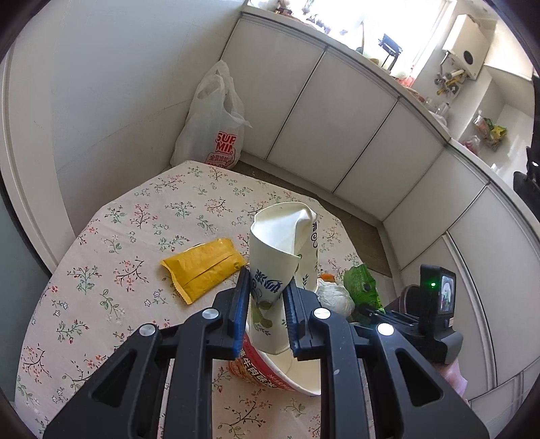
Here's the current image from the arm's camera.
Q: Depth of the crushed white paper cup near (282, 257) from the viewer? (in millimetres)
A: about 98 mm
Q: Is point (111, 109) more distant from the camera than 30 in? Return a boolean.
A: false
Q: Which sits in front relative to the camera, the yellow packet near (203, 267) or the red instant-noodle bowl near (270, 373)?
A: the red instant-noodle bowl
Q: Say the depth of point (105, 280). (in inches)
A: about 8.6 in
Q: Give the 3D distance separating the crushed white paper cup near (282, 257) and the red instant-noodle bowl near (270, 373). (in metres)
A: about 0.151 m
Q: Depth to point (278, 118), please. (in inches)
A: about 34.5 in
